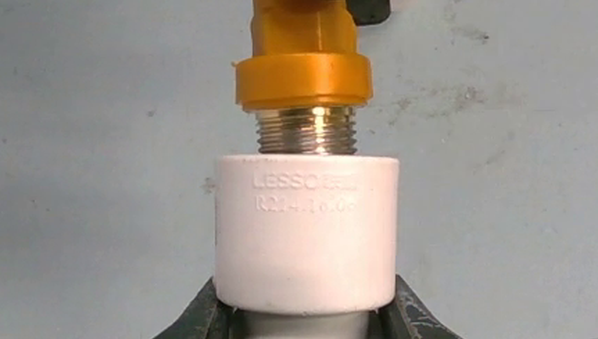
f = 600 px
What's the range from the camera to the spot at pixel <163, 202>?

41.5 cm

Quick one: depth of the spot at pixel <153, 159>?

42.3 cm

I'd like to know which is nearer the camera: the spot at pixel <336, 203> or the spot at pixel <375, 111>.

the spot at pixel <336, 203>

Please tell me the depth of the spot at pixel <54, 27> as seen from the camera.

47.4 cm

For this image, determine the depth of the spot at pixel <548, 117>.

33.0 cm

